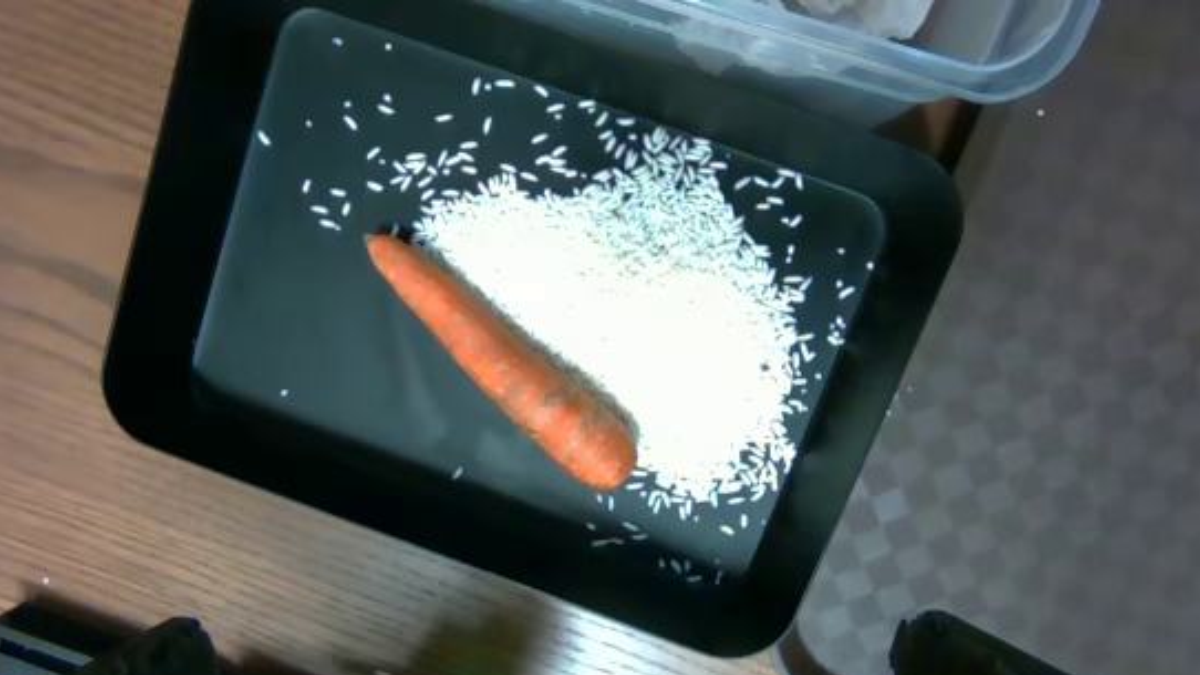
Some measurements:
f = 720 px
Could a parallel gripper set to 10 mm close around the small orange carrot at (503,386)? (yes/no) No
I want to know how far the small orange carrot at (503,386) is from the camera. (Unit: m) 0.271 m
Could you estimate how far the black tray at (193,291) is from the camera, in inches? 11.4 in
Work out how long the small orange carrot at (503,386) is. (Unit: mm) 134 mm
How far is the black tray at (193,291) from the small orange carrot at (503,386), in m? 0.135 m
